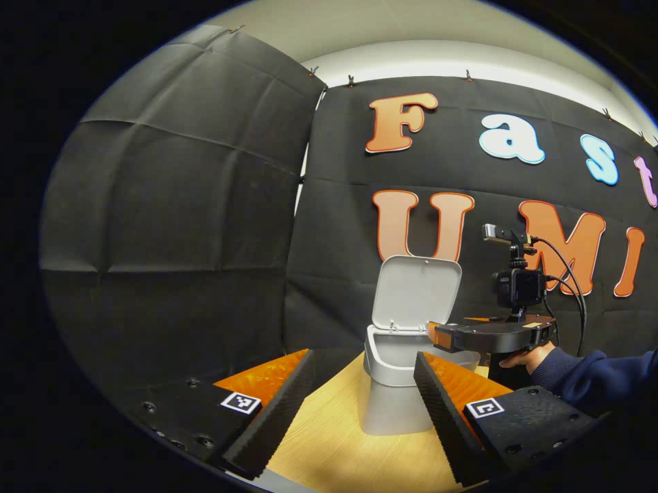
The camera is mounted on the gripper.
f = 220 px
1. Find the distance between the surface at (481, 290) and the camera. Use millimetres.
Its depth is about 593 millimetres.
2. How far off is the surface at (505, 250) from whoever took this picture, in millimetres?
537 millimetres.
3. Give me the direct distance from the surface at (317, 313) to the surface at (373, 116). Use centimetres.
Best guess: 104.0 centimetres.
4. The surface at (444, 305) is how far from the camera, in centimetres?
It's roughly 50.2 centimetres from the lens.
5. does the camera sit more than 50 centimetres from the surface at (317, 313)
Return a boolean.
True
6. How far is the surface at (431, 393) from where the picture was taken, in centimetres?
I'd estimate 8.4 centimetres.
